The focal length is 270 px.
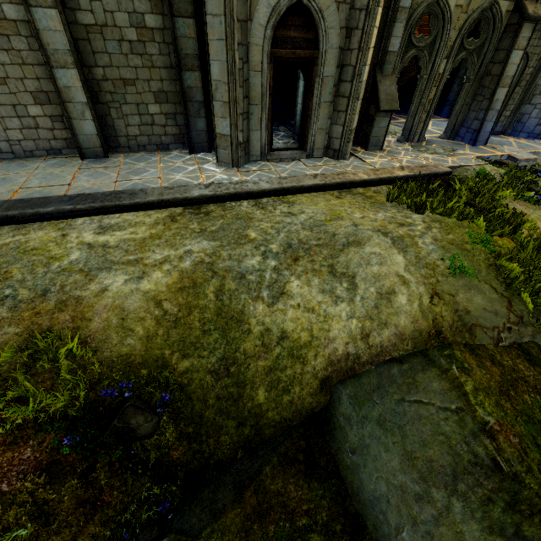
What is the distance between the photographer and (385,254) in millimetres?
4840

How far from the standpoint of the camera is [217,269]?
4.98 metres

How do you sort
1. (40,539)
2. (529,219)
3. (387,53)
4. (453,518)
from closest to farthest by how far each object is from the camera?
(453,518)
(40,539)
(529,219)
(387,53)

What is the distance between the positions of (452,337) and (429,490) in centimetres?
221

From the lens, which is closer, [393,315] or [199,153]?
[393,315]

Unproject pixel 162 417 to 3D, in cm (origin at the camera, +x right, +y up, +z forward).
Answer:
(-157, -214, 394)

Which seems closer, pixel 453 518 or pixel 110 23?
pixel 453 518

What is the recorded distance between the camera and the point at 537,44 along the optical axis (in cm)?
1047

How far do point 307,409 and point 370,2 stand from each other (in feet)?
30.9

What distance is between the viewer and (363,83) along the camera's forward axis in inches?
316

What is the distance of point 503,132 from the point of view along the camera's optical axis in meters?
12.6

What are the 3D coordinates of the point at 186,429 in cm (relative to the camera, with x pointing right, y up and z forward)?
(-125, -237, 402)

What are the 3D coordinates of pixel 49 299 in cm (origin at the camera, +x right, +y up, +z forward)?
(-349, -46, 427)

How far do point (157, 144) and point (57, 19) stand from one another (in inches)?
136

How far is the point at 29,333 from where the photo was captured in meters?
3.63

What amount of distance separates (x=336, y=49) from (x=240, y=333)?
8034 millimetres

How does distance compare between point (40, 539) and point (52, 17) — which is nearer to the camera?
point (40, 539)

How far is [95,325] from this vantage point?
412 cm

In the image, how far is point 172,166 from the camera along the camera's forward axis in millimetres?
8133

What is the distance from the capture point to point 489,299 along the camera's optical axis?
14.4ft

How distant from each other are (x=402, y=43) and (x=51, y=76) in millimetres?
10280

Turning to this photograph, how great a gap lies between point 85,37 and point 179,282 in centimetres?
769

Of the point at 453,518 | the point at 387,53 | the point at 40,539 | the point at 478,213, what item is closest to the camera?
the point at 453,518
